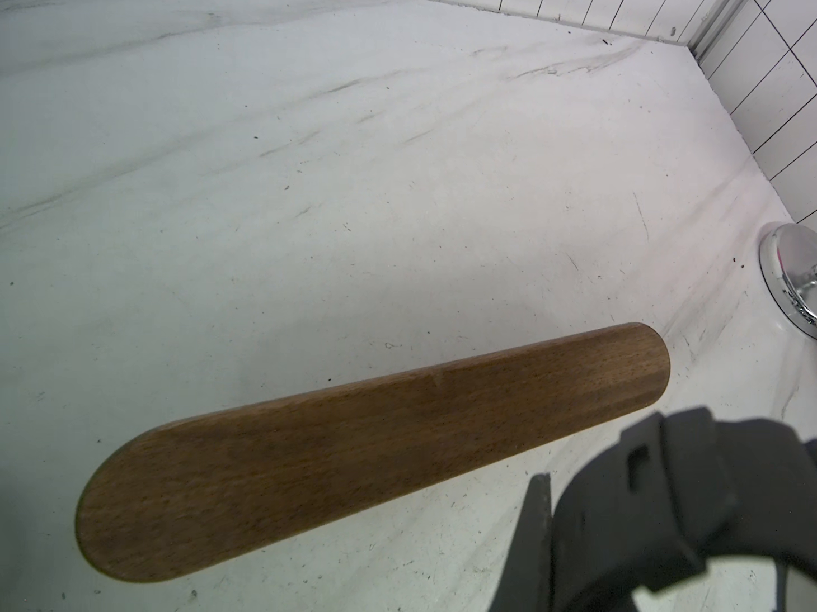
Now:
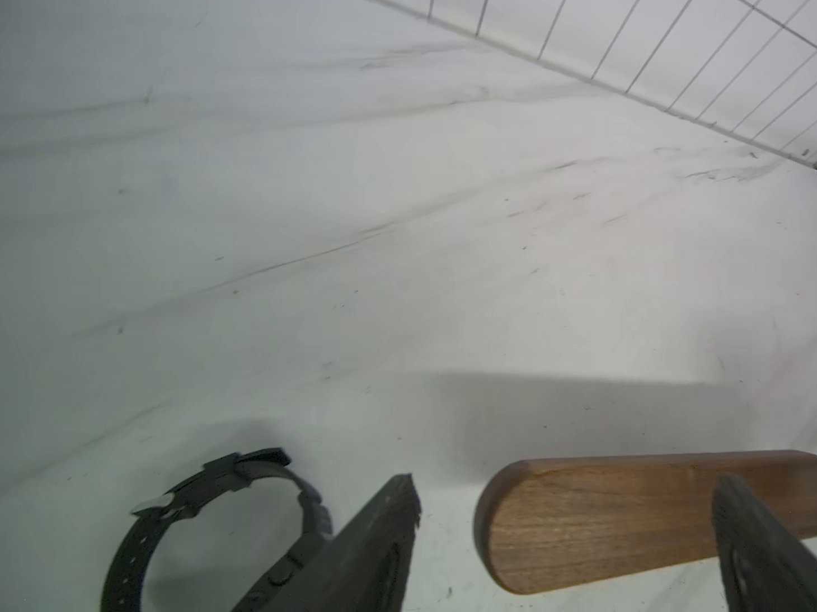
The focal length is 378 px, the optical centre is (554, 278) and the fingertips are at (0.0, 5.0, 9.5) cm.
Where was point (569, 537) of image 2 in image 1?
[236, 493]
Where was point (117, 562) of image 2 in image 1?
out of view
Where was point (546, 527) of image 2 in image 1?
[190, 491]
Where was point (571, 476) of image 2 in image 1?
[228, 420]
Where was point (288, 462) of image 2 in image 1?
out of view
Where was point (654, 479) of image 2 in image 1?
[378, 396]
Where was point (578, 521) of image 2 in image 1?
[249, 471]
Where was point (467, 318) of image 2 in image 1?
[201, 281]
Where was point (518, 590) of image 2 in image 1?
[149, 578]
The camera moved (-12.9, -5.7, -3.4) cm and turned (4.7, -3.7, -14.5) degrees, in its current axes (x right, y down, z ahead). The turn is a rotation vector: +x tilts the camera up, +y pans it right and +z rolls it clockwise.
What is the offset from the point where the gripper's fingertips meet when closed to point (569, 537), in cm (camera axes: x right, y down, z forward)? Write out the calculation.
Match in image 1: (236, 493)
Lens distortion: small
Corrected for the turn = (236, 493) rotated by (-4.7, 3.7, 14.5) degrees = (218, 438)
Parallax in x = 218 - 569 = -351 px
Pixels from centre = 218 - 554 = -336 px
Depth = (focal length * move right - pixels from centre * move ahead) / parallax = (378 * (-12.9) - (-336) * (-3.4)) / (-351) = (-4876.2 - 1142.4) / (-351) = -6018.6 / (-351) = 17.1 cm
Right of the camera ~ 0.6 cm
Down from the camera ~ 11.0 cm
Offset = (right, down, depth) - fingertips = (0.6, 11.0, 17.1) - (0.0, 5.0, 9.5) = (0.6, 6.0, 7.6) cm
Between the fingers? no
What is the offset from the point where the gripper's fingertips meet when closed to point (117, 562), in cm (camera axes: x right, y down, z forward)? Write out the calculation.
Match in image 1: out of view, so can't triangulate
Depth ~ 15.1 cm
Right of the camera ~ -17.6 cm
Down from the camera ~ 10.6 cm
Offset = (right, down, depth) - fingertips = (-17.6, 10.6, 15.1) - (0.0, 5.0, 9.5) = (-17.6, 5.6, 5.6) cm
Between the fingers? no
